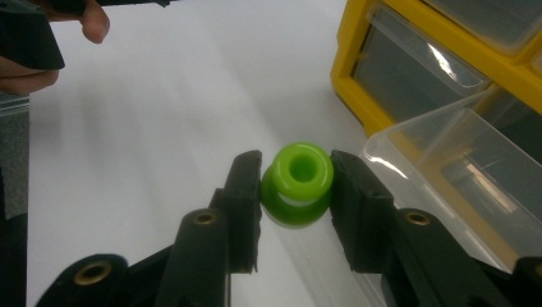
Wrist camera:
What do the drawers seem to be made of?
clear plastic

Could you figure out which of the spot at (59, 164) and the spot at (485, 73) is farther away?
The spot at (59, 164).

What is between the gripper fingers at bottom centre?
a round green object with a hollow top

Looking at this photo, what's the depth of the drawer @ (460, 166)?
7.1in.

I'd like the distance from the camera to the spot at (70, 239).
7.5in.

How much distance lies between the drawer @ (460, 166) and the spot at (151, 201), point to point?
8.7in.

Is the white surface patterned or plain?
plain

